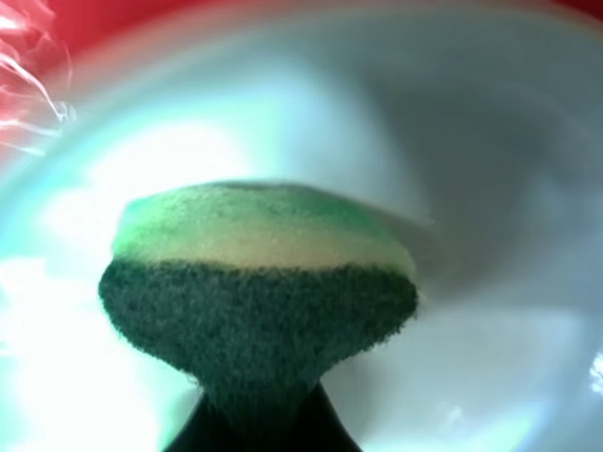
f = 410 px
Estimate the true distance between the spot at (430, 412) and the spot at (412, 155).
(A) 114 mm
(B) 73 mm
(B)
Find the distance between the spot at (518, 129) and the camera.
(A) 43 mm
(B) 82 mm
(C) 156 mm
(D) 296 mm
(B)
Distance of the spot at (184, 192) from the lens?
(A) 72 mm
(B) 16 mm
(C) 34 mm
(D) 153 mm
(A)
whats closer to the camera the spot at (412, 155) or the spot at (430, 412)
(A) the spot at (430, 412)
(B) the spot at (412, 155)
(B)
